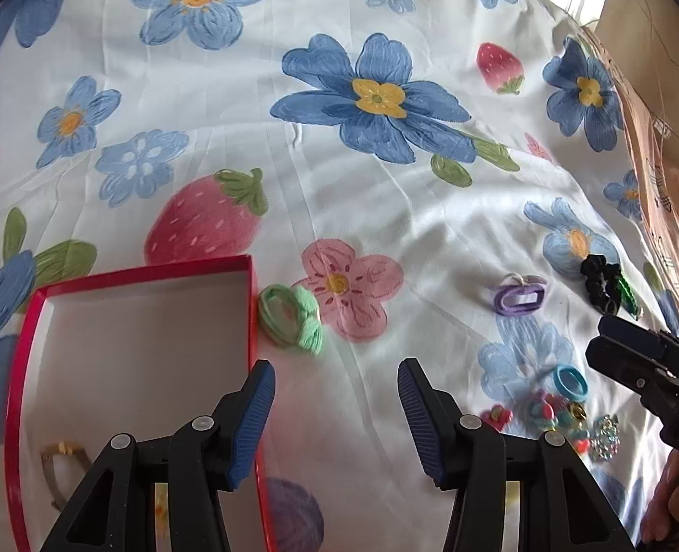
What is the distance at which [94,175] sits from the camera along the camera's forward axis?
229 millimetres

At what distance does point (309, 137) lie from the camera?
29.5 cm

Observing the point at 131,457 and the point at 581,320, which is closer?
the point at 131,457

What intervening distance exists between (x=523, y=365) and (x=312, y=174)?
0.238 m

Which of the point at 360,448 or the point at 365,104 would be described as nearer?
the point at 360,448

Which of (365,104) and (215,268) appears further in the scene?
(365,104)

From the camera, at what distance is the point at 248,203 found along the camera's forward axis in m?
0.236

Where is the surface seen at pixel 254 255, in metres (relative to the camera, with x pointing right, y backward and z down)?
(-0.063, -0.213, -0.016)

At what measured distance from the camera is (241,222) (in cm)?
22.6

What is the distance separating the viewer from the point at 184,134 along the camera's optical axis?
266mm

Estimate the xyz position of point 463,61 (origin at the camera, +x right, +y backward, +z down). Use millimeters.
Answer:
(212, -382, -373)

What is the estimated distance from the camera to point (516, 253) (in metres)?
0.246

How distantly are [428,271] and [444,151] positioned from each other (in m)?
0.196

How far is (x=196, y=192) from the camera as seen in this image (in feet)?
0.798

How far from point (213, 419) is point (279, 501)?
9.1 centimetres

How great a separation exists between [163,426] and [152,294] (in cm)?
9.4

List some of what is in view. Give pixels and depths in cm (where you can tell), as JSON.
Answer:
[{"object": "watch", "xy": [62, 462]}, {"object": "green bow hair tie", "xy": [291, 317]}, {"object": "red box", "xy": [253, 308], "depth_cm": 16.5}]

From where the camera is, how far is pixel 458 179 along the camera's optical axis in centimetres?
29.3
